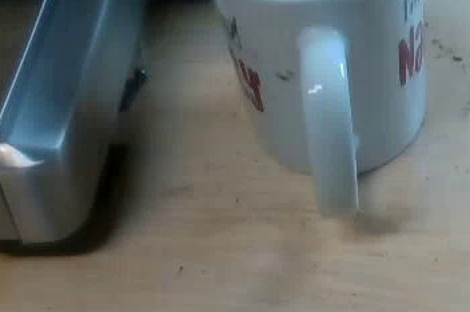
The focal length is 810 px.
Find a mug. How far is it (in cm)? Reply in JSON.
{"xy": [317, 48], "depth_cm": 28.3}
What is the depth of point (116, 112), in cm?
36.0
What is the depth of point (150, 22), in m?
0.43
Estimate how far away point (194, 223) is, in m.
0.35
